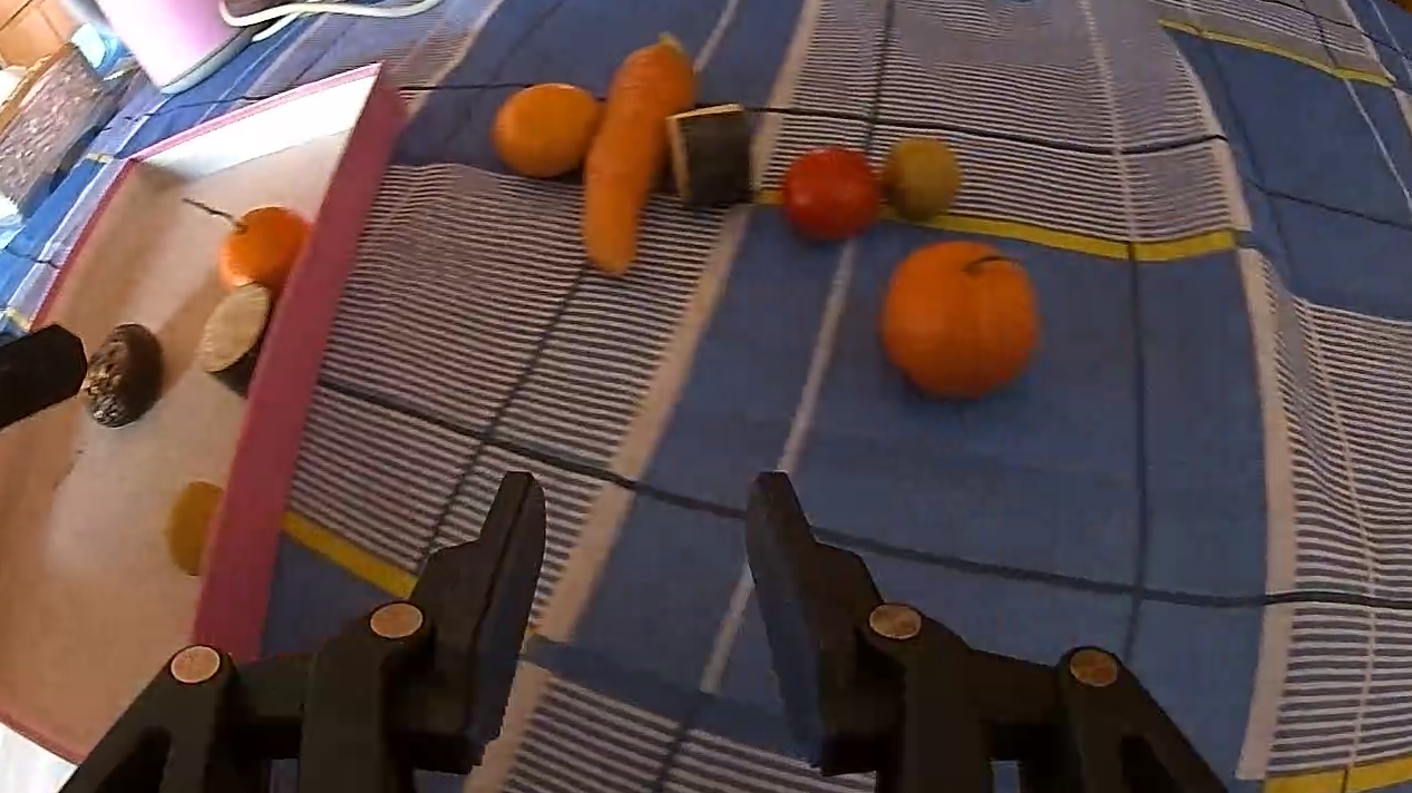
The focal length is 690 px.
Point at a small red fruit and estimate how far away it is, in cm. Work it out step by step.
Pixel: (828, 186)
Edge pixels: (782, 194), (880, 194)
Apparent size = 880 - 782 = 98 px
Actual size ~ 3.0 cm
Distance = focal length * actual size / apparent size = 690 * 3.0 / 98 = 21.1 cm
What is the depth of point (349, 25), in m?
0.41
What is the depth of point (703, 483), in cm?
16.6
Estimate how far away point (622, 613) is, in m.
0.15
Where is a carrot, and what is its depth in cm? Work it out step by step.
Pixel: (655, 80)
Edge pixels: (595, 137), (662, 163)
Apparent size = sqrt((662 - 595)**2 + (163 - 137)**2) = 72 px
Actual size ~ 2.5 cm
Distance = focal length * actual size / apparent size = 690 * 2.5 / 72 = 24.0 cm
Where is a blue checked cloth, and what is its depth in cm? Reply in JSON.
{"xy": [1206, 542], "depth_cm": 11.7}
